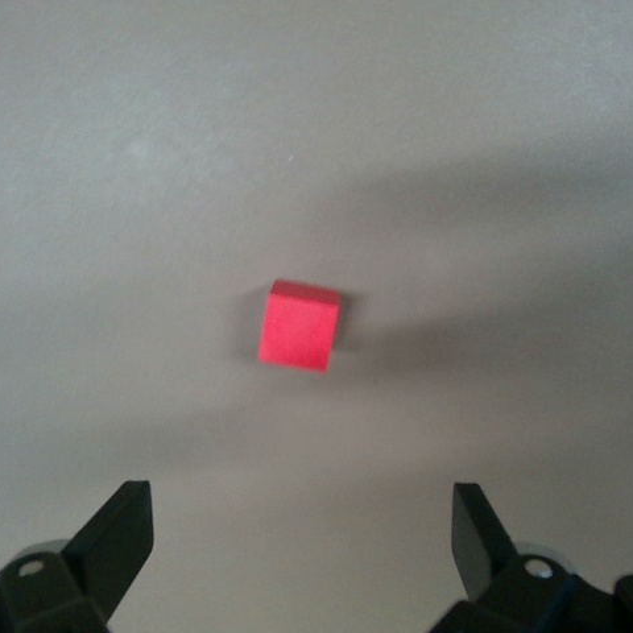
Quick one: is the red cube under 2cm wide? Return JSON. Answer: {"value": false}
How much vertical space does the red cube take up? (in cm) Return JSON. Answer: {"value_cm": 3.1}
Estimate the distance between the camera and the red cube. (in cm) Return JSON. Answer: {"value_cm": 26.1}
